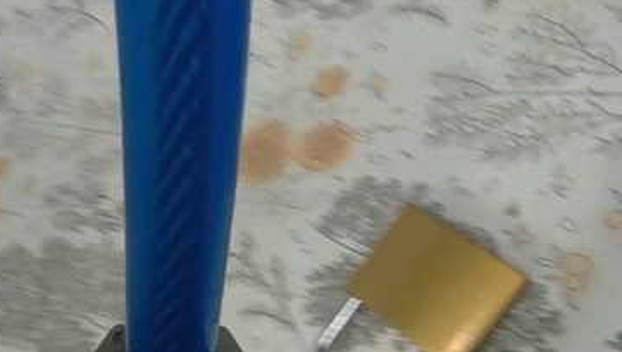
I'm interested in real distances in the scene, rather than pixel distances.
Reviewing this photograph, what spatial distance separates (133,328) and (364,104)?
12.92 inches

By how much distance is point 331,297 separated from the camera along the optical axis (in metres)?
0.374

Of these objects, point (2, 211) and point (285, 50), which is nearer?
point (285, 50)

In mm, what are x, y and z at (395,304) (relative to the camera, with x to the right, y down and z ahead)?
(37, 58, 342)

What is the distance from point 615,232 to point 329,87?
0.545ft

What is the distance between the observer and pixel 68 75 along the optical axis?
21.38 inches

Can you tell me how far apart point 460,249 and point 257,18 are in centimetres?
21.1

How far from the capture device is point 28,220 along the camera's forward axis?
0.502 metres

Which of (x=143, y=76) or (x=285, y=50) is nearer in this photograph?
(x=143, y=76)

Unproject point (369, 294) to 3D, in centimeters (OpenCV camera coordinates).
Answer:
(2.6, 5.5, 35.0)

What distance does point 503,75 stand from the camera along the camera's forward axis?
15.08 inches

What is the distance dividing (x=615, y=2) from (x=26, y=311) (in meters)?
0.375

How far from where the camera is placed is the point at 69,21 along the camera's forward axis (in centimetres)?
56.8

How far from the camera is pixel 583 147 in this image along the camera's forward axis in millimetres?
352

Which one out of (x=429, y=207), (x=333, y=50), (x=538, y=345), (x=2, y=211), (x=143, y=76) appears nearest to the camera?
(x=143, y=76)

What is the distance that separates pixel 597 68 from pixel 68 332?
1.052ft

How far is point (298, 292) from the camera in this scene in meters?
0.384

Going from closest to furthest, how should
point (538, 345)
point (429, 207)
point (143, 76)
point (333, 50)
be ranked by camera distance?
point (143, 76) → point (538, 345) → point (429, 207) → point (333, 50)

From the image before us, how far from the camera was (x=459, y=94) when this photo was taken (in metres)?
0.390

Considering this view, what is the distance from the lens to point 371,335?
1.172 feet

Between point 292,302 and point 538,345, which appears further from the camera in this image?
point 292,302

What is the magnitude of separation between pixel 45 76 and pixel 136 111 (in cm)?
52.0

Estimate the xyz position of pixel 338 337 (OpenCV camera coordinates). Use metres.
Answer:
(0.013, 0.078, 0.365)
